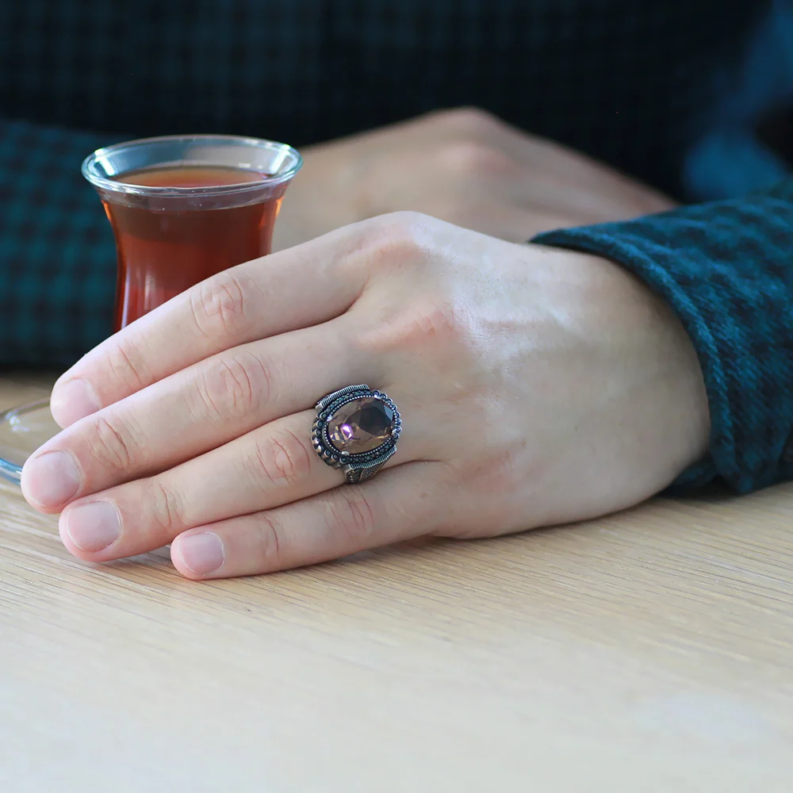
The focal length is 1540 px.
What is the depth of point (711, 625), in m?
0.369
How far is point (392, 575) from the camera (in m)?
0.390
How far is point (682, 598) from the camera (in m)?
0.380
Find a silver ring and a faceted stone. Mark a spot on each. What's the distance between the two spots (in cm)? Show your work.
Silver ring: at (356, 431), depth: about 38.7 cm
Faceted stone: at (361, 425), depth: about 38.7 cm
Offset in the image plane: about 0.2 cm
Depth offset = 38.7 - 38.7 = 0.0 cm
Straight-line distance = sqrt(offset in the image plane^2 + depth offset^2) = sqrt(0.2^2 + 0.0^2) = 0.2 cm
